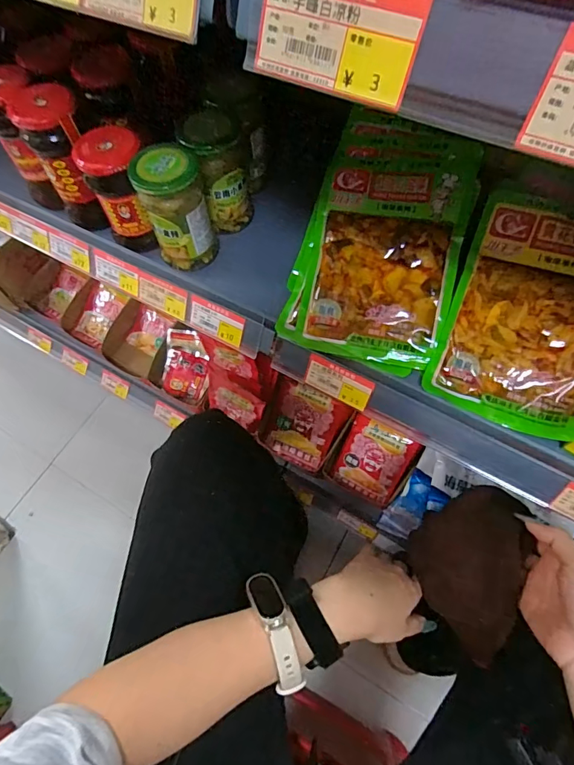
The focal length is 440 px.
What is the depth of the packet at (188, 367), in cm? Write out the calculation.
Edge pixels: (191, 329), (183, 401)
Physical span ≈ 13.3 cm
Apparent span = √((191 − 183)² + (401 − 329)²) = 72 px
Depth = focal length × physical span / apparent span = 440 × 13.3 / 72 = 81.3 cm
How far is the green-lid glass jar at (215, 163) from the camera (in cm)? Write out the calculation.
Edge pixels: (198, 110), (247, 226)
Physical span ≈ 13.3 cm
Apparent span = √((247 − 198)² + (226 − 110)²) = 126 px
Depth = focal length × physical span / apparent span = 440 × 13.3 / 126 = 46.4 cm
